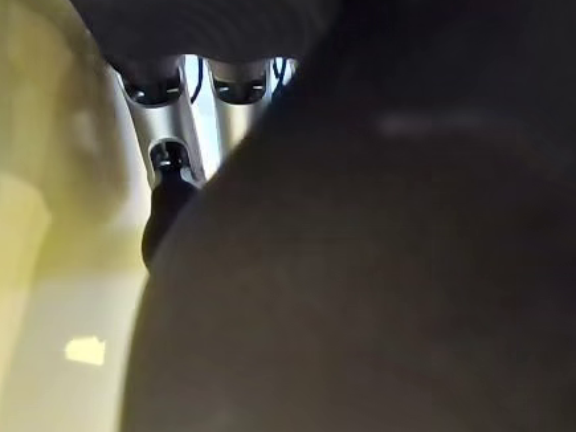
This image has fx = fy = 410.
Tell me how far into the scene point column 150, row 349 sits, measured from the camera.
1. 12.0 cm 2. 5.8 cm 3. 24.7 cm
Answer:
2
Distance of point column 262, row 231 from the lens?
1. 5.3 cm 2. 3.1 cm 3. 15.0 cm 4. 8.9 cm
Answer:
1
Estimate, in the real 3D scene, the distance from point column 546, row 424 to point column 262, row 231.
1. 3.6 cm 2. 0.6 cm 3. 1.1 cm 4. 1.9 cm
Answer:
1
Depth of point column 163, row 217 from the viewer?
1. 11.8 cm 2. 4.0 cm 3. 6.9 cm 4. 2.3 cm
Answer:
1
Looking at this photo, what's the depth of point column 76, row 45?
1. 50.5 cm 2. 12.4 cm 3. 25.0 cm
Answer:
2
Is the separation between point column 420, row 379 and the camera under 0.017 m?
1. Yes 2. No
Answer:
2
